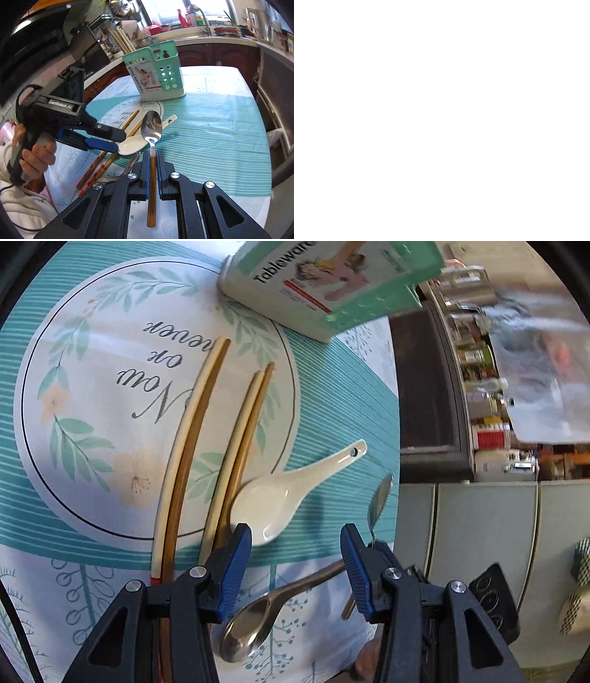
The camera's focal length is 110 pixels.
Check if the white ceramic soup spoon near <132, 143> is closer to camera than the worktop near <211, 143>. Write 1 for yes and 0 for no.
0
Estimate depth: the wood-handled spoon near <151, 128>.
14.4 centimetres.
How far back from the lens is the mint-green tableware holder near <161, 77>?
24.8 centimetres.
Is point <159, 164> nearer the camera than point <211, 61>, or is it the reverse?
Point <159, 164>.
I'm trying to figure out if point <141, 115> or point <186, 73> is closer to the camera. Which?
Point <141, 115>.
